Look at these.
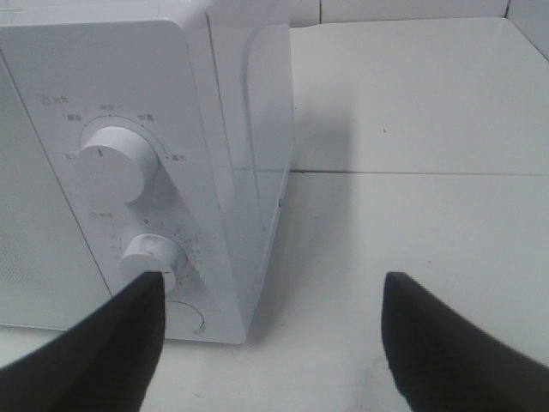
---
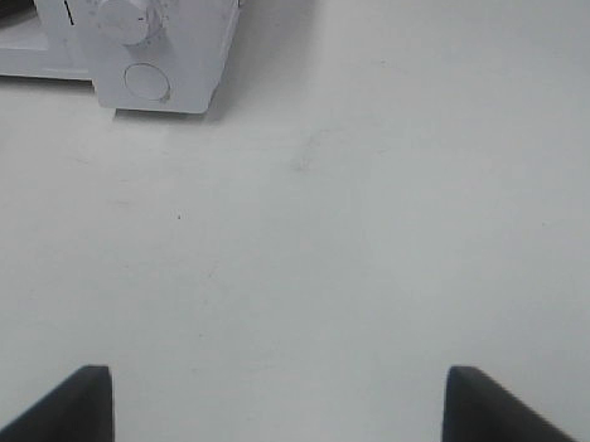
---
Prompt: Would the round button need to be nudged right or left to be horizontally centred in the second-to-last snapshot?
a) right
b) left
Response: a) right

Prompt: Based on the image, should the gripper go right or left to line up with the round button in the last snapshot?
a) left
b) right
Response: a) left

